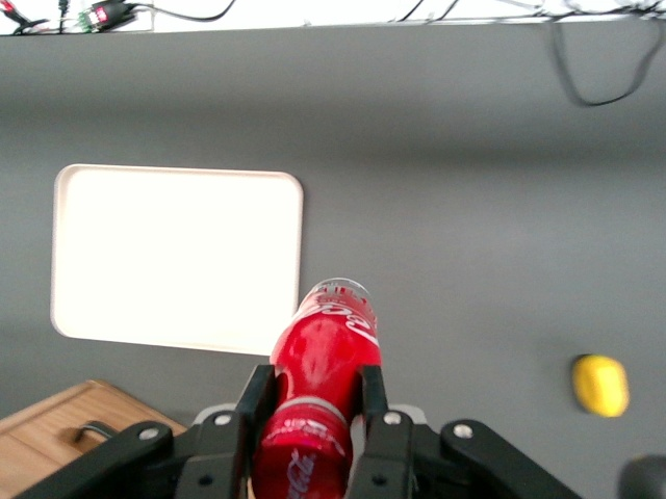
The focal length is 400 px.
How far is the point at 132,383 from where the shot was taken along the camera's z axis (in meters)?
0.596

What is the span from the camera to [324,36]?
0.557 m

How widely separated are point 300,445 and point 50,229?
0.650 m

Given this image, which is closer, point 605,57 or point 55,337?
point 605,57

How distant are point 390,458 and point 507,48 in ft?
1.957

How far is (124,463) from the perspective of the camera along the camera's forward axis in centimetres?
9.4

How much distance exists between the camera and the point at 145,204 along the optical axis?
0.584 m

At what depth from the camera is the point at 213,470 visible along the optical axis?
84 mm

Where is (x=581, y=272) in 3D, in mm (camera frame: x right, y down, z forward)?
(333, 31, 544)

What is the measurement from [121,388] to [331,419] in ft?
1.968

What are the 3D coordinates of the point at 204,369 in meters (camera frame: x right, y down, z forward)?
(-0.196, 0.176, 0.587)

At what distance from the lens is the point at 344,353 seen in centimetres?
14.6

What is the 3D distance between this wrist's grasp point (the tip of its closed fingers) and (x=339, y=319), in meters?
0.028

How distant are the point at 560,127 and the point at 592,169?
72 millimetres

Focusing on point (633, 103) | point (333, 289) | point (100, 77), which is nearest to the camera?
point (333, 289)

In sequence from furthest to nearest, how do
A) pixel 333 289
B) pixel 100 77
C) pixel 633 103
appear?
pixel 100 77 > pixel 633 103 > pixel 333 289

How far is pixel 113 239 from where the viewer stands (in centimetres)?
58.9

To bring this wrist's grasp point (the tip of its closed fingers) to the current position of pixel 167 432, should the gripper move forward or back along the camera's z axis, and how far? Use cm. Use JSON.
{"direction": "back", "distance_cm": 5.1}

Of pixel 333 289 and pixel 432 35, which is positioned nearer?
pixel 333 289

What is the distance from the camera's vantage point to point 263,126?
1.860 ft

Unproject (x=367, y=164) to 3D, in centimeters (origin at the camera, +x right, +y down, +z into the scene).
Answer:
(4.2, -11.9, 55.9)

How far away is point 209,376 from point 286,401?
1.680ft

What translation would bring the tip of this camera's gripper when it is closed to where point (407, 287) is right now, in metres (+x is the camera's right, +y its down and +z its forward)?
(0.107, -0.001, 0.406)

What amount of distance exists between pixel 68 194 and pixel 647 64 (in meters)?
0.832

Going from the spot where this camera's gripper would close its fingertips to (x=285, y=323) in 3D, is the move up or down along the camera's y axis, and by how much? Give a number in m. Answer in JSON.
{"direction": "down", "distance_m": 0.052}

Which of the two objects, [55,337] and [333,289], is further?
[55,337]

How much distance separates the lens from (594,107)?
1.753 ft
